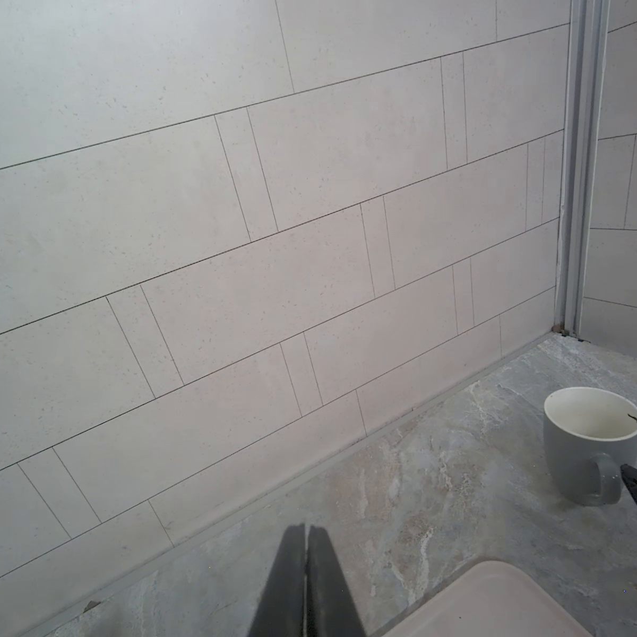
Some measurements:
Give the straight-line distance between the mug and the tool tip.
43.1 cm
How much does the wrist need to advance for the fingertips to be even with the beige tray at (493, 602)?
13.2 cm
From the wrist cam's point of view, where is the beige tray relative to the gripper's aim, horizontally and vertically?
Right by 18.6 cm, then down by 27.1 cm
